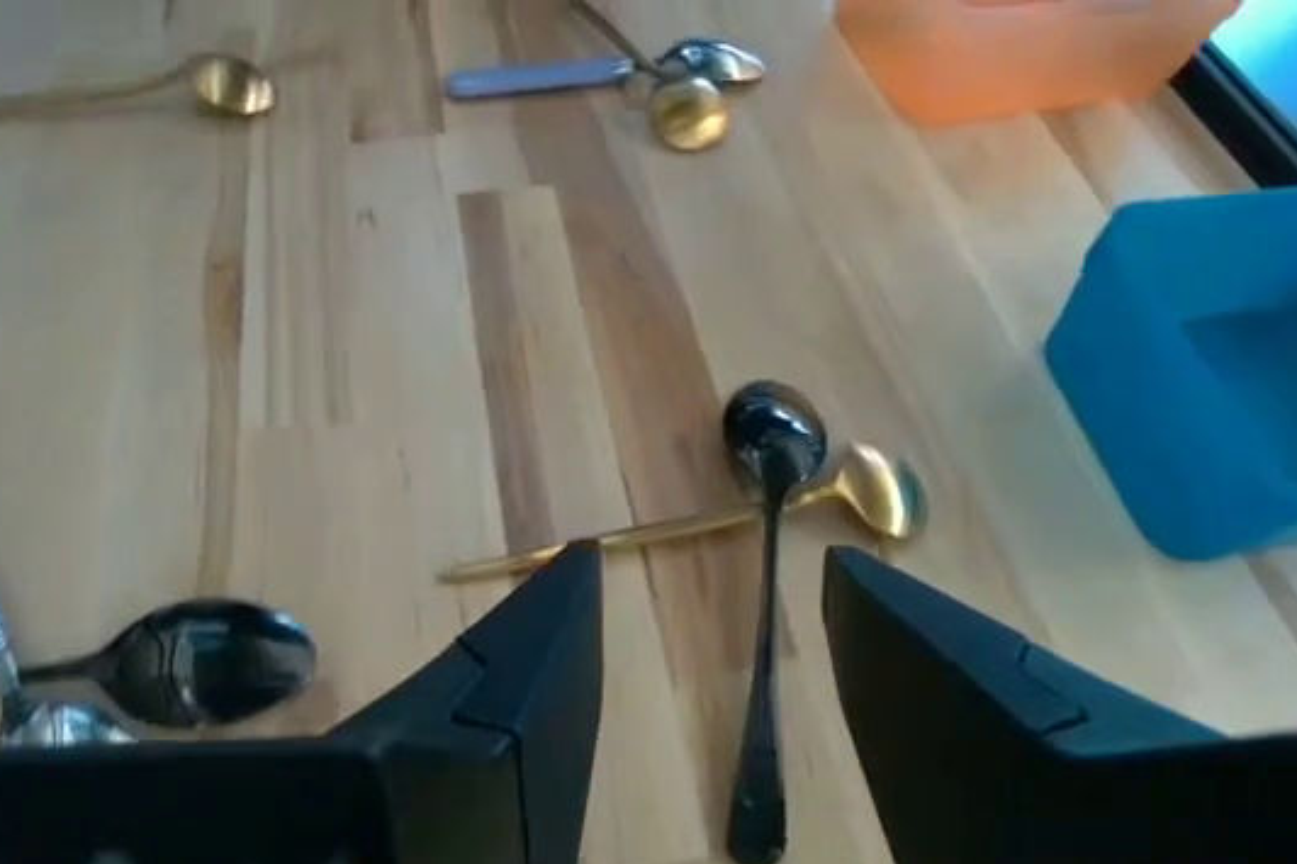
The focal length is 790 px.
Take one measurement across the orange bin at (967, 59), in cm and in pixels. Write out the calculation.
True size ≈ 17.9 cm
Edge pixels: (862, 62), (1186, 62)
Apparent size = 1186 − 862 = 324 px
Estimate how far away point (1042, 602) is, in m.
0.276
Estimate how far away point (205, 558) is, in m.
0.256
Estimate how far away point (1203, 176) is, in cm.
40.7
